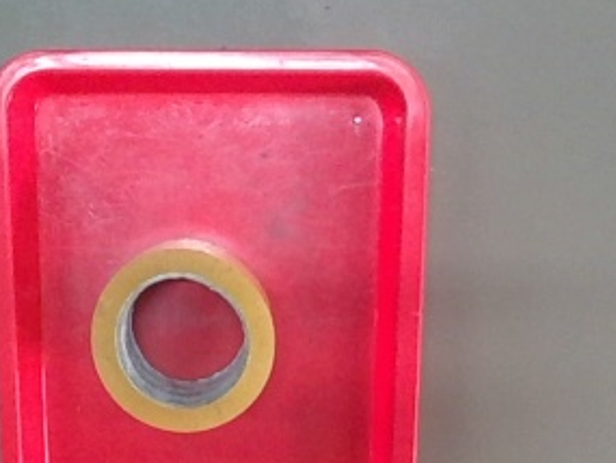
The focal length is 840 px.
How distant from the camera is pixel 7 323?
1.665 feet

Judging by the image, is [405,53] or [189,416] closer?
[189,416]

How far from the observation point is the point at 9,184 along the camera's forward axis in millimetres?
501

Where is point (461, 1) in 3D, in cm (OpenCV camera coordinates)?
(9.3, -14.1, 53.2)

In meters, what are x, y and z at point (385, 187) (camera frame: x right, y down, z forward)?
(0.048, -0.027, 0.535)

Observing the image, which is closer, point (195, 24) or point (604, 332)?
point (195, 24)

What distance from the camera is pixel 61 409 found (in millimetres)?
541

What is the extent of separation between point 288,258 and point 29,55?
20.3cm

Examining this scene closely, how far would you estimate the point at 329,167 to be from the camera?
0.537 meters

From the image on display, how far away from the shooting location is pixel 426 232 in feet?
1.792

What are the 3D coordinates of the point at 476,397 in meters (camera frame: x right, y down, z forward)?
(0.111, 0.110, 0.560)

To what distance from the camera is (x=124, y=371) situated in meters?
0.496

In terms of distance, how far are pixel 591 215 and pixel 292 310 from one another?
199 mm

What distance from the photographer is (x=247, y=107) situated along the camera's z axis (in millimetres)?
530

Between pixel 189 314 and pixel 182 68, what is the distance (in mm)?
157

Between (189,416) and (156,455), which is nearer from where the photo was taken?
(189,416)

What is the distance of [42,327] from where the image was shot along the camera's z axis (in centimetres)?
53.4

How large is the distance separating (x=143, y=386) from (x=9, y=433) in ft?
0.315

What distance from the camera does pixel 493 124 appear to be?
541mm

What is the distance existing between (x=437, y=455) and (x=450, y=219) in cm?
15.8

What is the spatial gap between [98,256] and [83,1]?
0.160 m
